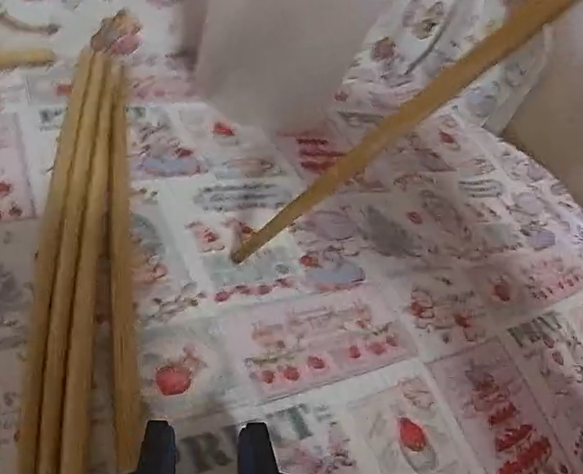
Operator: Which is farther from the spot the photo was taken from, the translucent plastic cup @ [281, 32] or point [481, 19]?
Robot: point [481, 19]
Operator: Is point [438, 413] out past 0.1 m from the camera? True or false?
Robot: true
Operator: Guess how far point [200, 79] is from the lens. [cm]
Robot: 26.2 cm
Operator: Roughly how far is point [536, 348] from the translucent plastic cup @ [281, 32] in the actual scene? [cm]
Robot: 18.9 cm
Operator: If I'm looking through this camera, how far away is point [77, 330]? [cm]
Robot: 13.4 cm
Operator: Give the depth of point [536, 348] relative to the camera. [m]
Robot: 0.220 m
